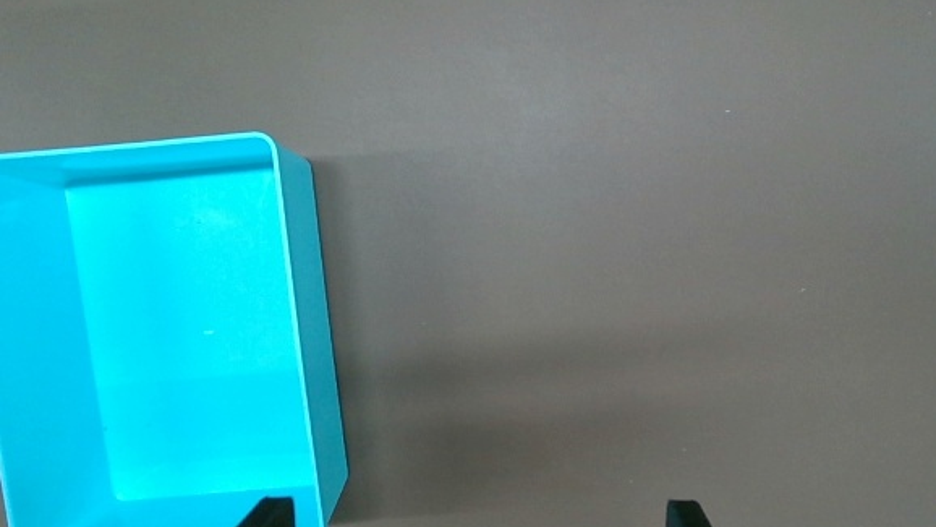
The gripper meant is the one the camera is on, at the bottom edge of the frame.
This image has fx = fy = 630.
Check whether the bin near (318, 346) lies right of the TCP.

no

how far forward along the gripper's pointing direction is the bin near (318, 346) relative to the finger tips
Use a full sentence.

Counting only the direction the gripper points, the bin near (318, 346) is ahead of the jaw tips by 24.6 centimeters.

